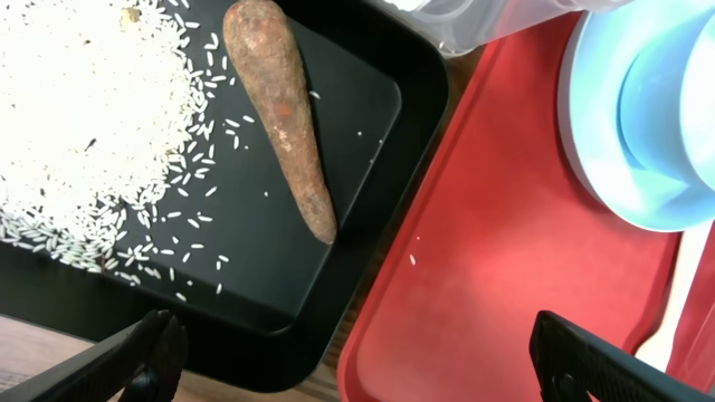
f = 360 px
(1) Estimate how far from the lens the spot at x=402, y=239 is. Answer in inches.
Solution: 8.7 in
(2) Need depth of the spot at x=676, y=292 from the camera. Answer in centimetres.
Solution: 27.1 cm
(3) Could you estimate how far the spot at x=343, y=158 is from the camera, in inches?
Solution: 8.1 in
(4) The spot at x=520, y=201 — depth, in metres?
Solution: 0.238 m
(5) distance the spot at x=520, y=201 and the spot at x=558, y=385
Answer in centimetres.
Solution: 17.2 cm
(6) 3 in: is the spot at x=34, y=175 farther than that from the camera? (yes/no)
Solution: Yes
